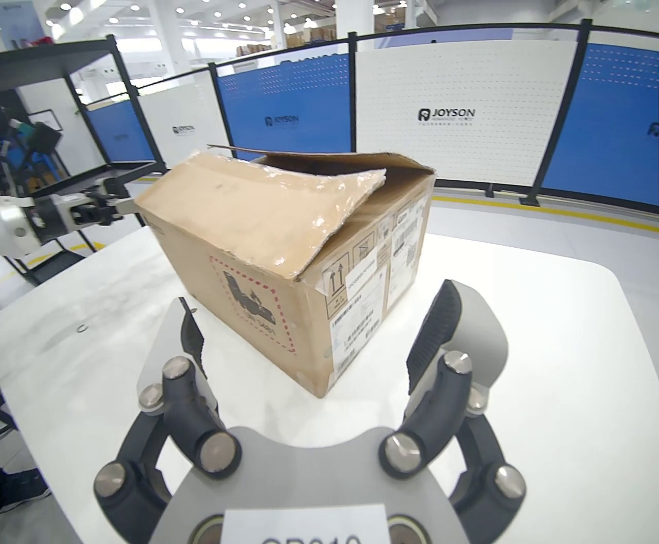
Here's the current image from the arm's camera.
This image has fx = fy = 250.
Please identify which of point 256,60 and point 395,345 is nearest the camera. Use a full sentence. Measured from the camera, the closer of point 256,60 and point 395,345 is point 395,345.
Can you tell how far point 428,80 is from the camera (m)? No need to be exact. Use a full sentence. Point 428,80 sits 1.8 meters from the camera.
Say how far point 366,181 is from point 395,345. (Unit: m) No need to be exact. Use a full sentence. In the real scene, point 366,181 and point 395,345 are separated by 0.2 meters, point to point.
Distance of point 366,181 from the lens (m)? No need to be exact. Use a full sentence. Seen from the camera, point 366,181 lies at a depth of 0.2 meters.
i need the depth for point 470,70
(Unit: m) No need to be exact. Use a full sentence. The camera is separated from point 470,70 by 1.7 meters.
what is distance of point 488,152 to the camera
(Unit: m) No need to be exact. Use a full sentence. Seen from the camera, point 488,152 lies at a depth of 1.9 meters.
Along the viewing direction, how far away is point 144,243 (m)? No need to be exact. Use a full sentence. Seen from the camera, point 144,243 lies at a depth of 0.6 meters.
